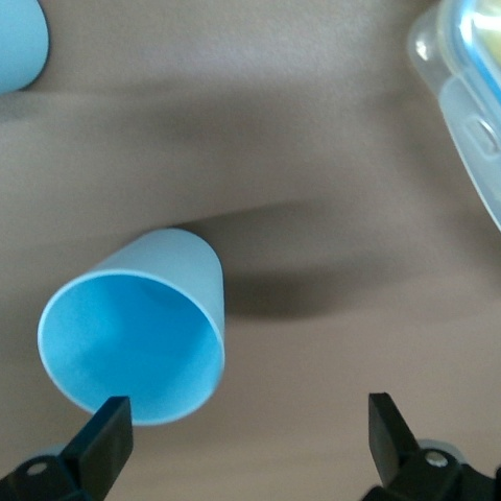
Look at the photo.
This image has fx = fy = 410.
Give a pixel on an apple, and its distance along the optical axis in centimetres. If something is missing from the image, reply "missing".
missing
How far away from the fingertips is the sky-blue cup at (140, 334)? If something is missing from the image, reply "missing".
8.8 cm
